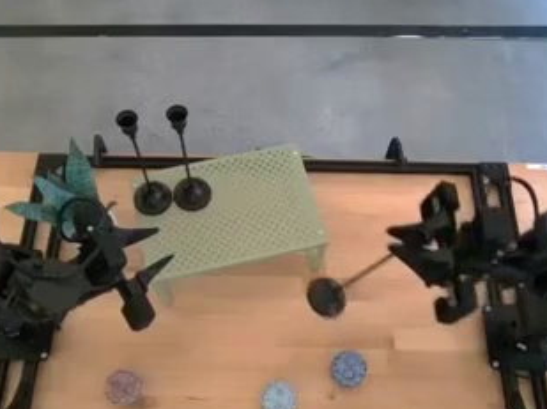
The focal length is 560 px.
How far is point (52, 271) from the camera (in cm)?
65.0
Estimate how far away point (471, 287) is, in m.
0.667
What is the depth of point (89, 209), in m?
0.770
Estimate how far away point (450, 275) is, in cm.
69.5
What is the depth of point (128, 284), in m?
0.756
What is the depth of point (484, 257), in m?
0.687
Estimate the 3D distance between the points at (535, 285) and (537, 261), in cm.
8.8
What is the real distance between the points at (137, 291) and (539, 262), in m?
0.511
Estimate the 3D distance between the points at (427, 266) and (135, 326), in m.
0.393
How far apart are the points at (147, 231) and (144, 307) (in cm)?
12.4
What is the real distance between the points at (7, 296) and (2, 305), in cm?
1.4
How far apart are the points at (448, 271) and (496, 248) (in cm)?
6.0
